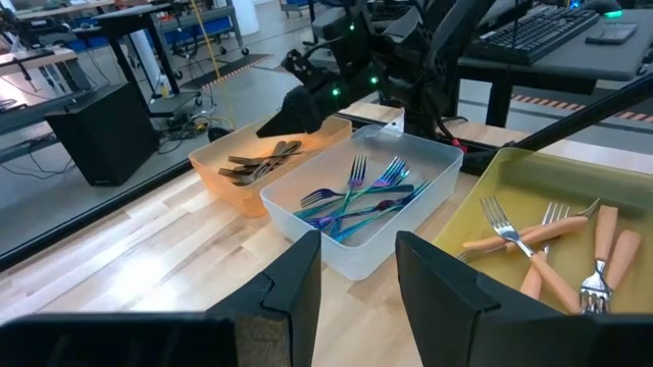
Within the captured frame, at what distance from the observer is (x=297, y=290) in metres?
0.07

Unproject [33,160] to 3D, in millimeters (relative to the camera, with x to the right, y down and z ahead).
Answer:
(-2526, -222, 2787)

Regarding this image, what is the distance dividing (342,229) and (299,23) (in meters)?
6.14

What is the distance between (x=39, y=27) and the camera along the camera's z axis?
7.857 feet

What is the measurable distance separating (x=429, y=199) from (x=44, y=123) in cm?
342.9

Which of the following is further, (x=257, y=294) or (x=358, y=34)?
(x=358, y=34)

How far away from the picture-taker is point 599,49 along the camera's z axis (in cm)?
77.4

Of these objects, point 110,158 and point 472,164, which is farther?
point 110,158

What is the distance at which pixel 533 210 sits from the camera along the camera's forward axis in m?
0.45

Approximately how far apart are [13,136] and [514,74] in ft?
11.50

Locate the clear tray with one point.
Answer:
(358, 254)

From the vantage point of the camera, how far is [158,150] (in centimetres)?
283.0

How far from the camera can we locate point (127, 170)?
2.47 metres

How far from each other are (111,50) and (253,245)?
3.44 meters

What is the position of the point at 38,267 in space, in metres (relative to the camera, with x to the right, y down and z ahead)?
(-0.438, 0.122, 0.492)

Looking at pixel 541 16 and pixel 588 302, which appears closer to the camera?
pixel 588 302

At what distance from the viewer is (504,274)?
0.37 meters

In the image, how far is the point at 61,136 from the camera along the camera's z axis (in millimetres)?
2163
